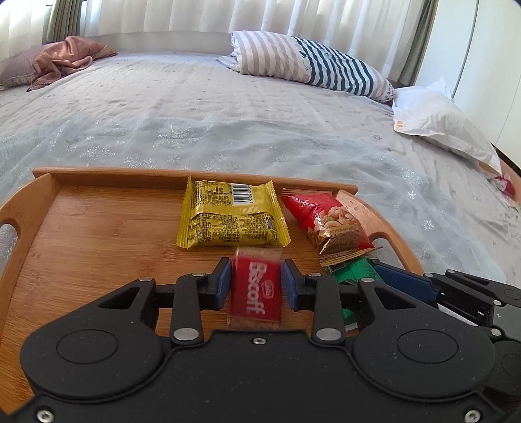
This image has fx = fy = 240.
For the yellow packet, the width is 86 mm.
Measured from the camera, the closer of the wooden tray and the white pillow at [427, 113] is the wooden tray.
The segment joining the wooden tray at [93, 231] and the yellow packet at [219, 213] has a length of 110 mm.
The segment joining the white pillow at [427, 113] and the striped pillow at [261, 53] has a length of 691 mm.
